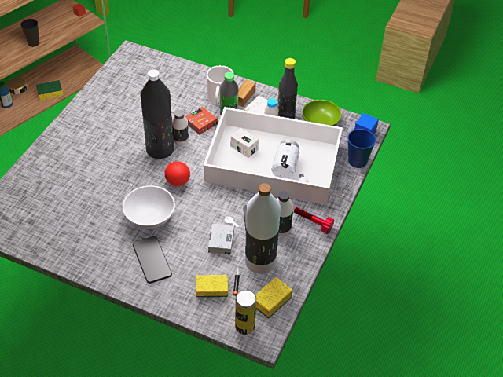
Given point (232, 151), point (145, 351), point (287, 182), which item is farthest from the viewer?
point (145, 351)

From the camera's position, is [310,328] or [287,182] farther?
[310,328]

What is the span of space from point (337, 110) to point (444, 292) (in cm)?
86.1

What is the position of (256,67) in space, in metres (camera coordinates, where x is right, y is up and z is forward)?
(0.024, 0.576, 3.809)

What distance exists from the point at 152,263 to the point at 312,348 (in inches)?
33.43

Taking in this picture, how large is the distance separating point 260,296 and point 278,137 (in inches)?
25.15

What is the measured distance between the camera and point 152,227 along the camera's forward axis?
2267 mm

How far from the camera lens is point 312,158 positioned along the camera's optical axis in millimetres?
2506

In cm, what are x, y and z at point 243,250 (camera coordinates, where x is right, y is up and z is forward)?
(-2.3, -17.7, 226.3)

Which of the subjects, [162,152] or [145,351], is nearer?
[162,152]

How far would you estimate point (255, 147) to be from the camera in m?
2.50

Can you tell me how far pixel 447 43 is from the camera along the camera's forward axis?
396.9cm

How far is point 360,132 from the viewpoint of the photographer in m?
2.47

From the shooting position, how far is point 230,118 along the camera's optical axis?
8.422ft

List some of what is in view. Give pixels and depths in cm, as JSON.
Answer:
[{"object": "block", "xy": [246, 92], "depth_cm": 264.8}]

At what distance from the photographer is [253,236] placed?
6.887 ft

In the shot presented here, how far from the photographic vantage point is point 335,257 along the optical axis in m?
3.08

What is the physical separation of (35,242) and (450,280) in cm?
157.3
